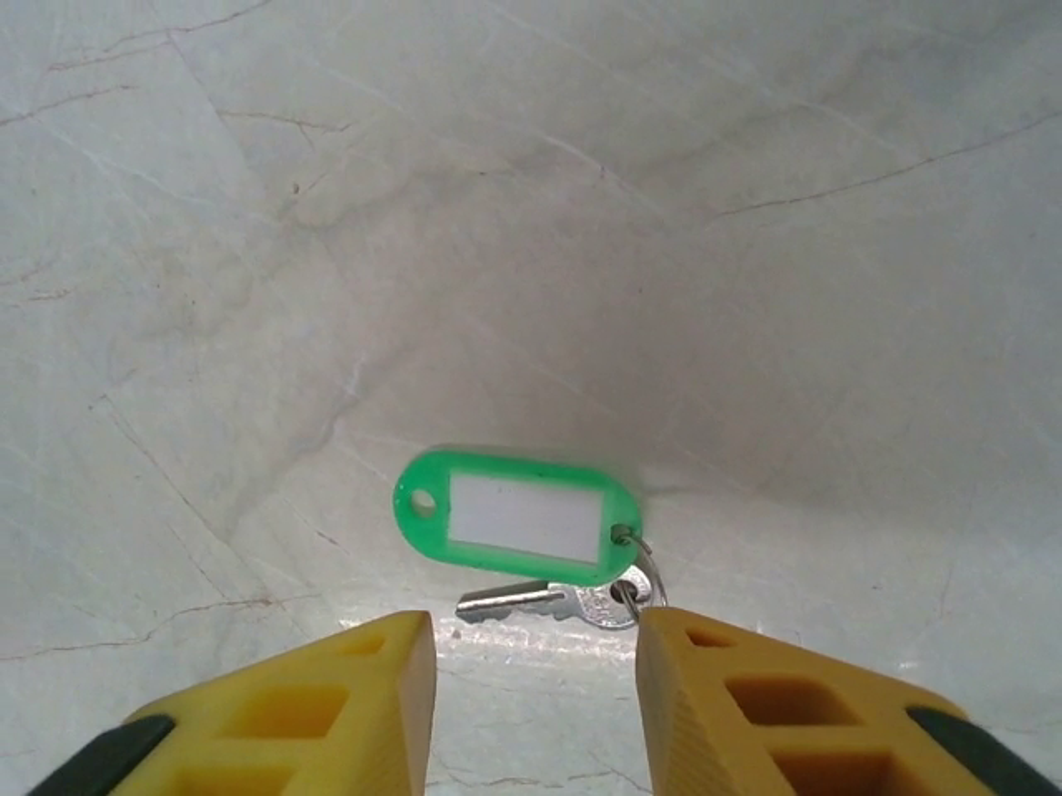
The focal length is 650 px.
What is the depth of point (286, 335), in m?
0.13
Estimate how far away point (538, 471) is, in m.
0.12
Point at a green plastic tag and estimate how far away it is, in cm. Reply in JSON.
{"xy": [525, 518], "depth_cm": 12.6}
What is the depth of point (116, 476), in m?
0.15
